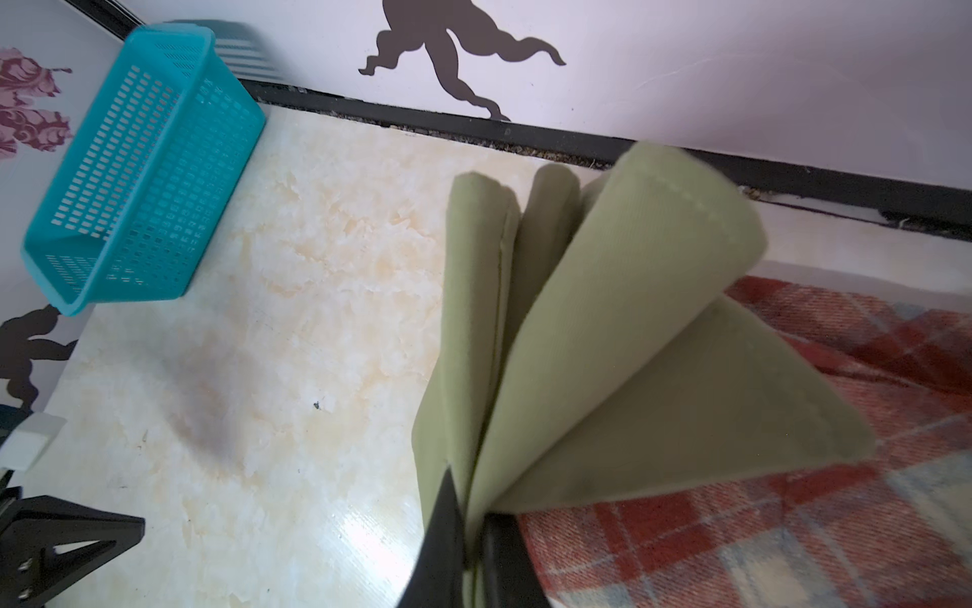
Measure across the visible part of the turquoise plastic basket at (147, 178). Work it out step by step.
Physical size: about 31.4 cm
Edges: (81, 309), (213, 47)
Size in the image = sqrt((213 - 81)^2 + (309 - 47)^2) = 293 px
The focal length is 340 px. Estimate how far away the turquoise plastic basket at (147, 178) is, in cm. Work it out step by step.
Distance from the camera = focal length * physical size / size in the image = 340 * 31.4 / 293 = 36.4 cm
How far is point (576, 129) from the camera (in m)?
0.329
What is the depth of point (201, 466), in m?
0.391
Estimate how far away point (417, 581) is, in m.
0.060
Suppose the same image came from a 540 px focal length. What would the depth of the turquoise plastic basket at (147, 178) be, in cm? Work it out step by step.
Distance from the camera = focal length * physical size / size in the image = 540 * 31.4 / 293 = 57.9 cm
